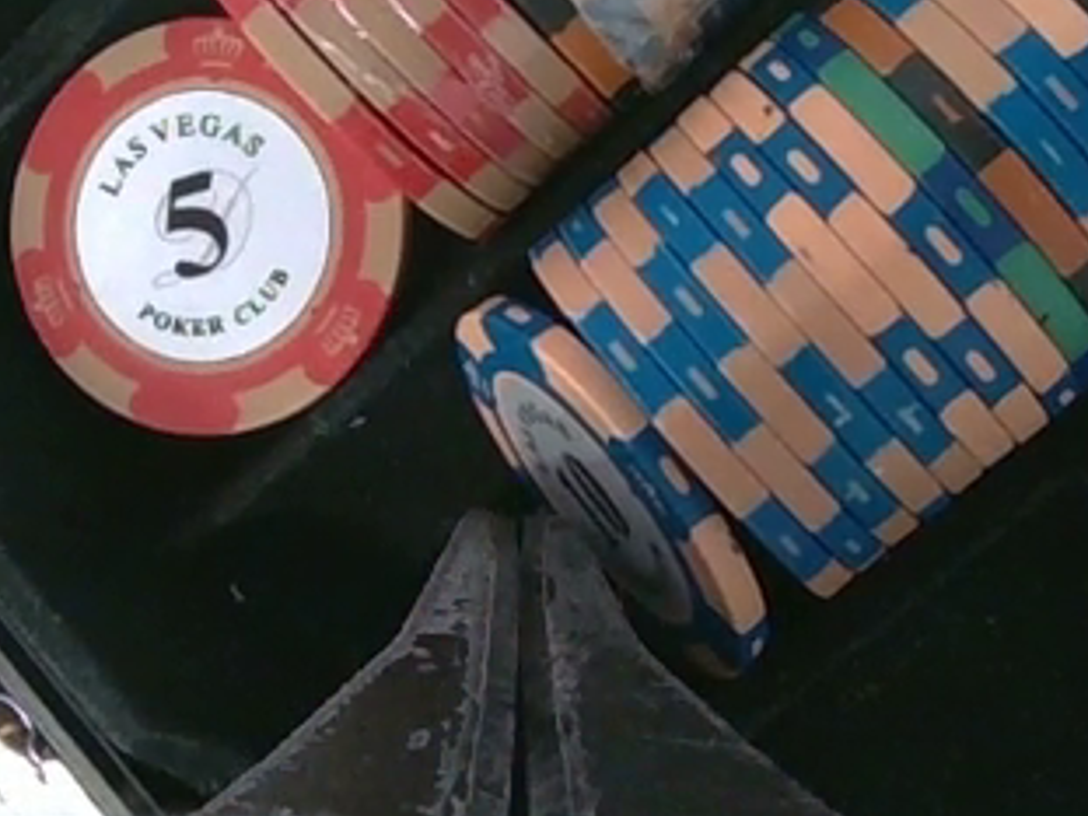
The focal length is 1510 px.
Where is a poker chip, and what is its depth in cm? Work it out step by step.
Pixel: (211, 229)
Endpoints: (48, 98), (333, 382)
Span in pixels = sqrt((333 - 48)^2 + (382 - 98)^2) = 402 px
True span: about 4.0 cm
Depth = focal length * true span / span in pixels = 1510 * 4.0 / 402 = 15.0 cm
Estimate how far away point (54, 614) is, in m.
0.13
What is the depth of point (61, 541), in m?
0.14
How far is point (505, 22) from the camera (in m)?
0.12
